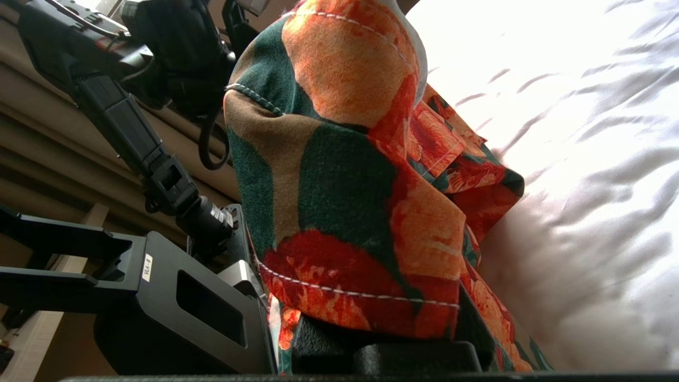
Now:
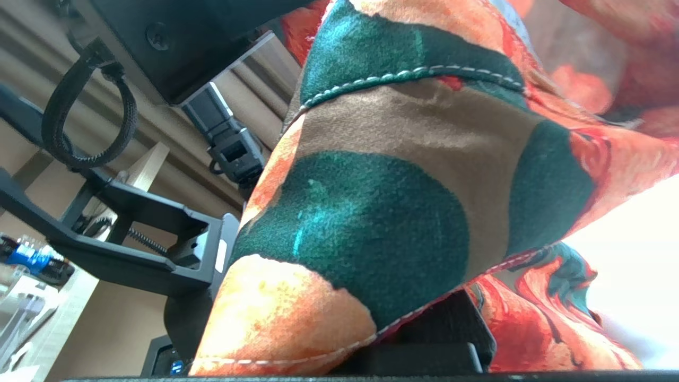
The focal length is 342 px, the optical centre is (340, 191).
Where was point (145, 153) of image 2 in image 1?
[83, 217]
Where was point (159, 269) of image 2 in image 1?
[80, 285]
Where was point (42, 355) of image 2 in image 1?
out of view
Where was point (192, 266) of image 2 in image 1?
[116, 279]
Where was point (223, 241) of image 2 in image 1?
[148, 255]
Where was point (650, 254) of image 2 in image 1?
hidden
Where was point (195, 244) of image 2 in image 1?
[119, 261]
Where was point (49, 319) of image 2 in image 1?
out of view
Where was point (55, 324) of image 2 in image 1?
out of view
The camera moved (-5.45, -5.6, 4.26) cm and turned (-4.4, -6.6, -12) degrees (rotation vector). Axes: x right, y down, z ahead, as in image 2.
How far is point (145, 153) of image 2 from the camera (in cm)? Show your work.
In image 1: (83, 217)
Lens distortion: small
Corrected for the turn = (83, 217) rotated by (4.4, 6.6, 12) degrees = (142, 144)
Shift in y = 144 − 153 = -9 px, too small to triangulate
Estimated depth ≈ 170.1 cm
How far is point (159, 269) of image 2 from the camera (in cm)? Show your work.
In image 1: (80, 285)
Lens distortion: small
Corrected for the turn = (80, 285) rotated by (4.4, 6.6, 12) degrees = (130, 204)
Shift in y = 204 − 269 = -65 px
Pixels from centre = 204 − 191 = 13 px
Depth = (focal length × move down − pixels from centre × move ahead) ÷ shift = (342 × (-5.6) − 13 × 4.26) ÷ (-65) = (-1915.2 − 55.38) ÷ (-65) = -1970.58 ÷ (-65) = 30.3 cm
